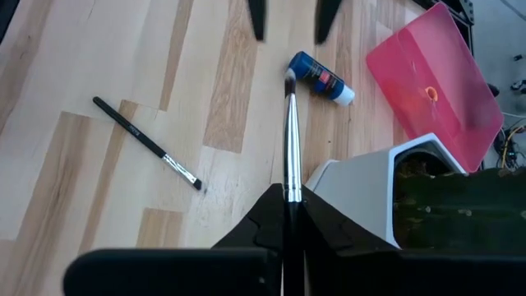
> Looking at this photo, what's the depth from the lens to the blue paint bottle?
35.1 centimetres.
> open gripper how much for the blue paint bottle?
3.3 centimetres.
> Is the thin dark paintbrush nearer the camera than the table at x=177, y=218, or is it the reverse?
The thin dark paintbrush.
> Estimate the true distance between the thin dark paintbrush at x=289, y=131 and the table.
20.5 centimetres.
